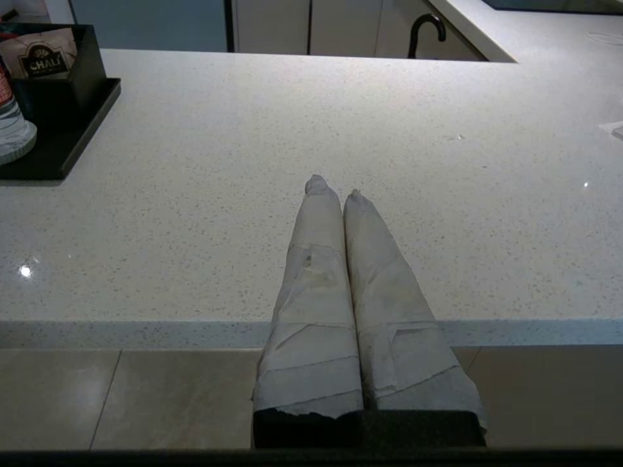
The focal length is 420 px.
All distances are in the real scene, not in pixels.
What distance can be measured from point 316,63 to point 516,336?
567mm

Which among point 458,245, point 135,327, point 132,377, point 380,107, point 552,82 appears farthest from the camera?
point 132,377

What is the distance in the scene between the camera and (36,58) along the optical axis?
509mm

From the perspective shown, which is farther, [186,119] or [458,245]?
[186,119]

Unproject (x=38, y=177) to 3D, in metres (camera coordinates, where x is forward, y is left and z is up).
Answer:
(0.443, 0.294, 0.061)

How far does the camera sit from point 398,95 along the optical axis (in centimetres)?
65.5

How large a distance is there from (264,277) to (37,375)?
3.875ft

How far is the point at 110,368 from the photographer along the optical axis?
47.93 inches

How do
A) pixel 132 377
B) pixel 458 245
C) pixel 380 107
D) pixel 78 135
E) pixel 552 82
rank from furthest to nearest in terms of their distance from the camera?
pixel 132 377 > pixel 552 82 > pixel 380 107 > pixel 78 135 > pixel 458 245

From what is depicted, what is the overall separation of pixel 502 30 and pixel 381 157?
671mm

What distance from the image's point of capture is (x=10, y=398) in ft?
3.730

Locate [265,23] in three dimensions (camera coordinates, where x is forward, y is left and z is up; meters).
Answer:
(1.753, 0.192, 0.886)

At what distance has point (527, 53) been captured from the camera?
84.0 centimetres

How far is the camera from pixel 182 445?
1083 millimetres

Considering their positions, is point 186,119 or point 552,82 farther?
point 552,82

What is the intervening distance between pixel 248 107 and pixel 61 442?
1026mm

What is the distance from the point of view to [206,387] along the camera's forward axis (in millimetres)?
1205

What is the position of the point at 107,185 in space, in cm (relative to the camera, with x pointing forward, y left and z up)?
(44.6, 21.9, 5.1)

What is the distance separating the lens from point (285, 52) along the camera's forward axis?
183.8 cm

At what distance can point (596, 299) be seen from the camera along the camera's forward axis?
0.367m

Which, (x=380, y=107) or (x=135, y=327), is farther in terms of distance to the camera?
(x=380, y=107)

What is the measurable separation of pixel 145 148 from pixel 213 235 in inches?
7.27

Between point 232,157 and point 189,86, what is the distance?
0.217 m
